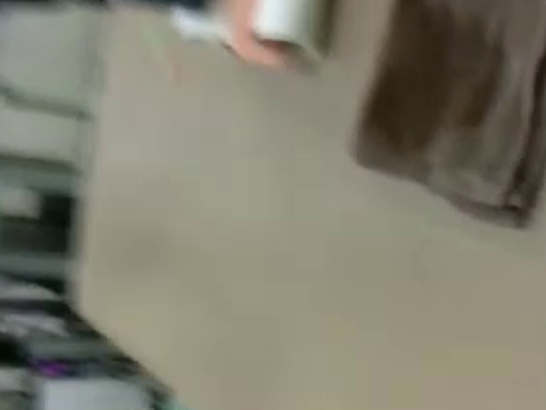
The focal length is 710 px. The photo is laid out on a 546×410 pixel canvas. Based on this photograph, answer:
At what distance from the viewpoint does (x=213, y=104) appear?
702 mm

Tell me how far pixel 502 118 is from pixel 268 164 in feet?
0.839

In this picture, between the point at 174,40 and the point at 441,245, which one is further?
the point at 174,40

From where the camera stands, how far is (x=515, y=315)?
0.405 metres

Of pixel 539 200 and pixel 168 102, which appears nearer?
pixel 539 200

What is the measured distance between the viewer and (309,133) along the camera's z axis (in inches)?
22.76

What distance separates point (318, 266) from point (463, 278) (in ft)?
0.467

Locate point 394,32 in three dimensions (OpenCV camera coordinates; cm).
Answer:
(8.6, -12.4, 49.5)

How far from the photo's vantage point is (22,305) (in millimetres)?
2480

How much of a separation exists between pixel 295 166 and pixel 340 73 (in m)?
0.088

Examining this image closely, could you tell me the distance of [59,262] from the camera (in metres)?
2.584

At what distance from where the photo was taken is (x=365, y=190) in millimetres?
521

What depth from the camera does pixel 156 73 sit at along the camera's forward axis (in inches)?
31.91

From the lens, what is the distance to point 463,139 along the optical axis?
43.2 cm

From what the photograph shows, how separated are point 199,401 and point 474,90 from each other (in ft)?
1.365

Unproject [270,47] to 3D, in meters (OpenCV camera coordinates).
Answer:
(-0.003, -0.124, 0.553)

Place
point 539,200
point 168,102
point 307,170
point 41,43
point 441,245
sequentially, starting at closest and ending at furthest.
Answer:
1. point 539,200
2. point 441,245
3. point 307,170
4. point 168,102
5. point 41,43

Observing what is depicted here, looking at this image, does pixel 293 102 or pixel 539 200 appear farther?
pixel 293 102

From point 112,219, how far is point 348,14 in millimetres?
450

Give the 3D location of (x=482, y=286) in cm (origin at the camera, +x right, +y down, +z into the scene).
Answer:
(13.0, 5.0, 42.8)

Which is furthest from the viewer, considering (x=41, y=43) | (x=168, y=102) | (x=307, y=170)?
(x=41, y=43)

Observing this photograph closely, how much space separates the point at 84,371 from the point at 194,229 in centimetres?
170.3

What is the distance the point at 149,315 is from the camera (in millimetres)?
780
